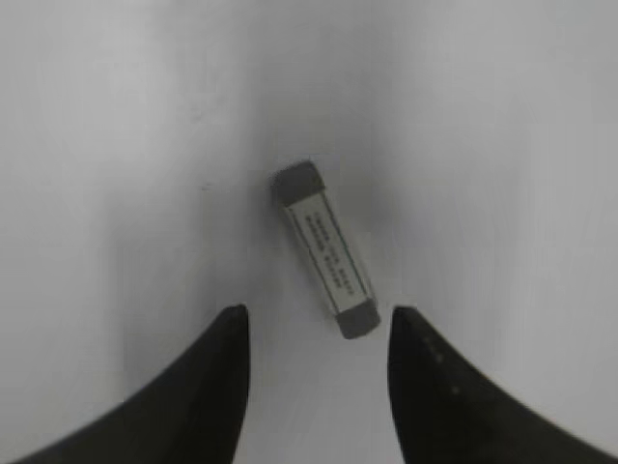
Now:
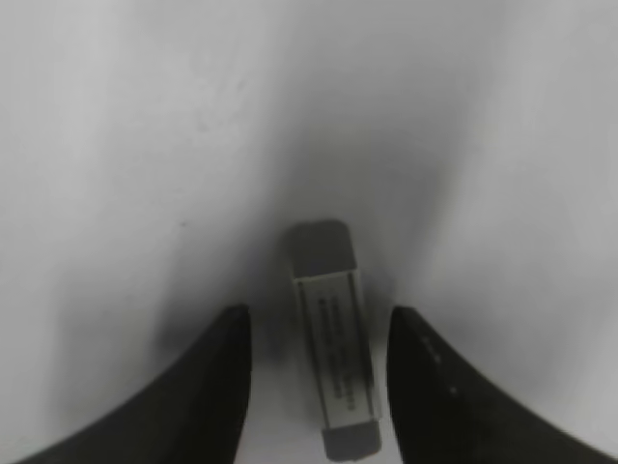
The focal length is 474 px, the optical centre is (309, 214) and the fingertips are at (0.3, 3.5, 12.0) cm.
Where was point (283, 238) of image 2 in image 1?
[271, 183]
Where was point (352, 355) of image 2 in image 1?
[340, 252]
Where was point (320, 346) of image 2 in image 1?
[316, 253]
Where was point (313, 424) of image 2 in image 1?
[327, 313]
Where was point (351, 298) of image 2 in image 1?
[327, 211]
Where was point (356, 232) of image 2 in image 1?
[321, 166]
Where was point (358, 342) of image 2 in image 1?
[341, 242]
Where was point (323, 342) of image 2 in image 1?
[317, 249]
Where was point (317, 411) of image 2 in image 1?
[327, 301]
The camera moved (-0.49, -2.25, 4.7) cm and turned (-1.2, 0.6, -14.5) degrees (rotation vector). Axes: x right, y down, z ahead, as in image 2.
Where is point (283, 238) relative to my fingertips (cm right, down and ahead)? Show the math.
Same point in image 1: (271, 183)
Lens distortion: small
With the camera's turn undone = (271, 183) rotated by (1.2, -0.6, 14.5) degrees = (276, 164)
Shift in y = 164 − 238 = -74 px
Pixels from centre = 164 − 214 = -50 px
Depth = (focal length × move down − pixels from centre × move ahead) ÷ shift = (474 × (-2.25) − (-50) × 4.7) ÷ (-74) = (-1066.5 − (-235)) ÷ (-74) = -831.5 ÷ (-74) = 11.2 cm
Right of the camera = (x − centre x) × depth ÷ focal length = (283 − 309) × 11.2 ÷ 474 = -0.6 cm
Down from the camera = (y − centre y) × depth ÷ focal length = (238 − 214) × 11.2 ÷ 474 = 0.6 cm
From the fingertips = (right, down, depth) − fingertips = (-0.6, 0.6, 11.2) − (0.3, 3.5, 12.0) = (-0.9, -2.9, -0.8) cm
Between the fingers? no
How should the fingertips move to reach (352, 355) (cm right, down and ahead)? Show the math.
Same point in image 1: (340, 252)
Lens distortion: small
With the camera's turn undone = (340, 252) rotated by (1.2, -0.6, 14.5) degrees = (326, 248)
Shift in y = 248 − 355 = -107 px
Pixels from centre = 248 − 214 = 34 px
Depth = (focal length × move down − pixels from centre × move ahead) ÷ shift = (474 × (-2.25) − 34 × 4.7) ÷ (-107) = (-1066.5 − 159.8) ÷ (-107) = -1226.3 ÷ (-107) = 11.5 cm
Right of the camera = (x − centre x) × depth ÷ focal length = (352 − 309) × 11.5 ÷ 474 = 1.0 cm
Down from the camera = (y − centre y) × depth ÷ focal length = (355 − 214) × 11.5 ÷ 474 = 3.4 cm
From the fingertips = (right, down, depth) − fingertips = (1.0, 3.4, 11.5) − (0.3, 3.5, 12.0) = (0.7, -0.1, -0.5) cm
Between the fingers? yes
